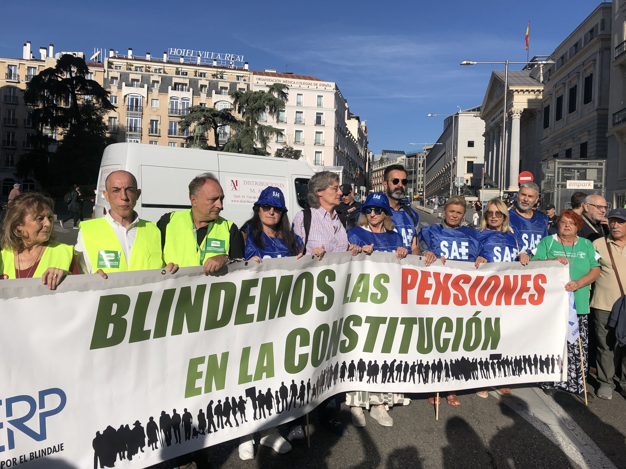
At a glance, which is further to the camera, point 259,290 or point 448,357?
point 448,357

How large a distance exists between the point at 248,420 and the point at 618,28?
38.7m

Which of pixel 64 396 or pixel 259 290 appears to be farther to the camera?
pixel 259 290

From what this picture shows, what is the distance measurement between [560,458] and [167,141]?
2981 inches

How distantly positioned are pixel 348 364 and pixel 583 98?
1739 inches

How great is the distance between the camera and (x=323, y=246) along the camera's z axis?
12.8 feet

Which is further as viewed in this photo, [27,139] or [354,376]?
[27,139]

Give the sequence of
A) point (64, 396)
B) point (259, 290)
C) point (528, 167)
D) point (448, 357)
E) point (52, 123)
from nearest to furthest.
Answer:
point (64, 396) < point (259, 290) < point (448, 357) < point (52, 123) < point (528, 167)

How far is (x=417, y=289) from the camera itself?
3923mm

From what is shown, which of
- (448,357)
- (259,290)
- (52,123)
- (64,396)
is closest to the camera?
(64,396)

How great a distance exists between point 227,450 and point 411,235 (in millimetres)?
2390

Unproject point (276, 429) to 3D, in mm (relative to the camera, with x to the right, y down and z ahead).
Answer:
(-266, 1427, 3504)

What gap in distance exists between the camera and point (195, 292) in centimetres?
292

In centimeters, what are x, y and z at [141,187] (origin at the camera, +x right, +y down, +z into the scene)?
(-367, -101, 1014)

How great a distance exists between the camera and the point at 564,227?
4.63 m

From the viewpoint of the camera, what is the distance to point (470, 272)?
13.7 feet

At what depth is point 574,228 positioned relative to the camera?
462 cm

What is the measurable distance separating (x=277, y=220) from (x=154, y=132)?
75.4 m

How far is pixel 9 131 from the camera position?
234ft

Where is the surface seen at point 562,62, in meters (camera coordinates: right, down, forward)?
(24.36, -16.80, 46.74)

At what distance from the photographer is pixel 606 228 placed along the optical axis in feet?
18.6

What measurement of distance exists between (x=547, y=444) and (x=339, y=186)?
256 cm

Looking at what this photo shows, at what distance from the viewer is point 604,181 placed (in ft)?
57.5
